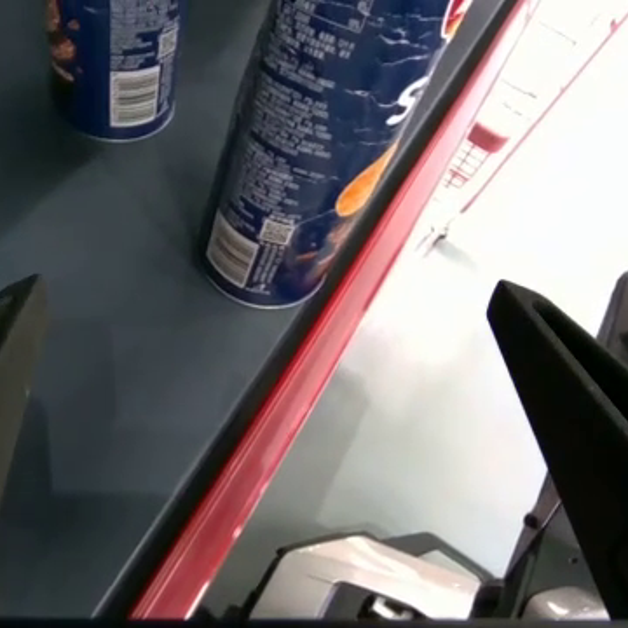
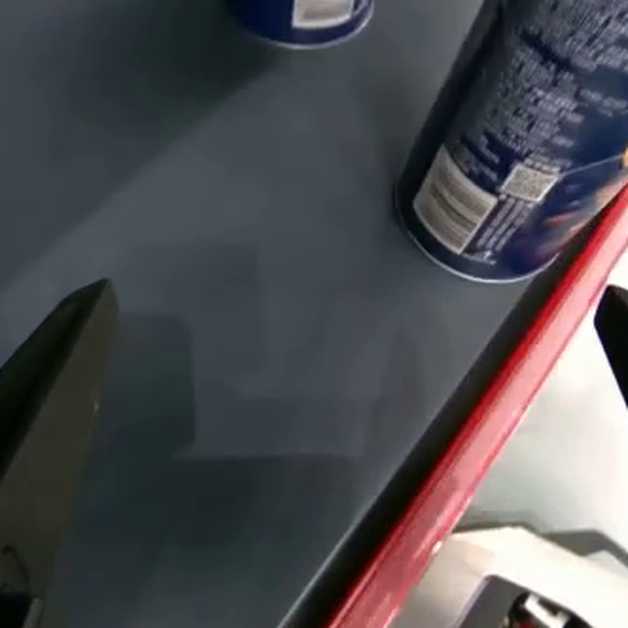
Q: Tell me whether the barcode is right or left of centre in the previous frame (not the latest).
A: left
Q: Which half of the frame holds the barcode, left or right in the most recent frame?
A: right
